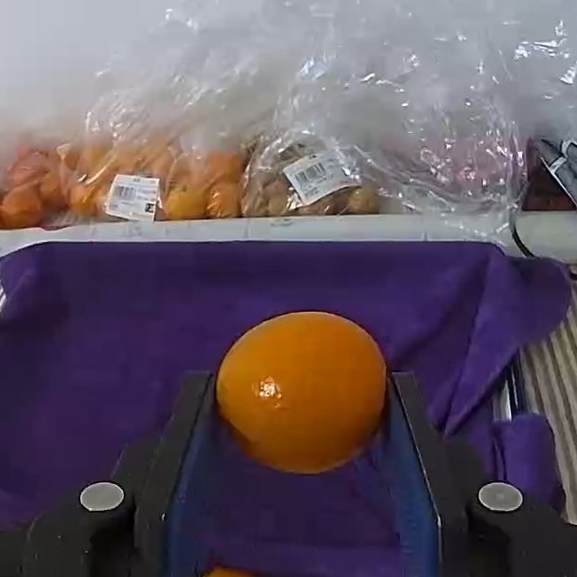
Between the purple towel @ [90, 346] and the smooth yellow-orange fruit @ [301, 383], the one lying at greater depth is the purple towel.
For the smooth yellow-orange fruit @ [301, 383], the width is 3.3 centimetres.
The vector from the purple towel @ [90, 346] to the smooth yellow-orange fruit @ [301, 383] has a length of 30.2 centimetres.
